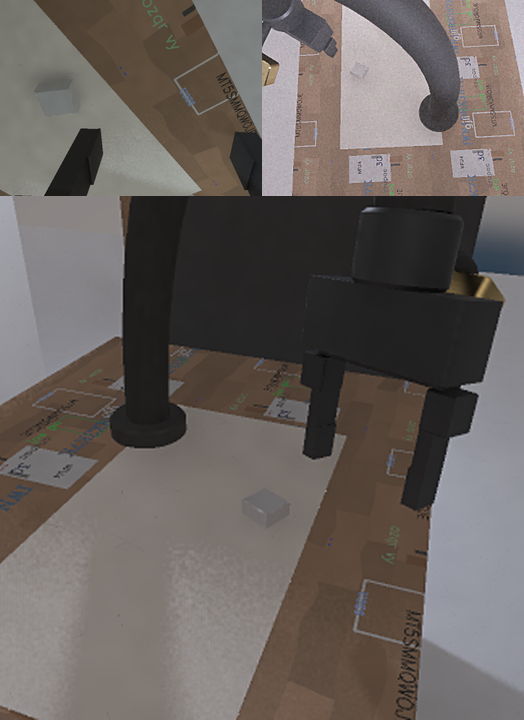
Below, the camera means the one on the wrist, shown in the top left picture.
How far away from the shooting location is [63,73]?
219 mm

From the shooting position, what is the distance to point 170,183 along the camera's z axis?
0.32 metres

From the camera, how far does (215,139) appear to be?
0.27m

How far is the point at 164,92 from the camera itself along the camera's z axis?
0.764ft

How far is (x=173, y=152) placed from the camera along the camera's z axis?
11.20 inches

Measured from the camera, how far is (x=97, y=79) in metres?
0.22

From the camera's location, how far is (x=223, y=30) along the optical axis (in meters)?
0.84

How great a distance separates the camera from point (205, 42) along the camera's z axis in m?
0.20
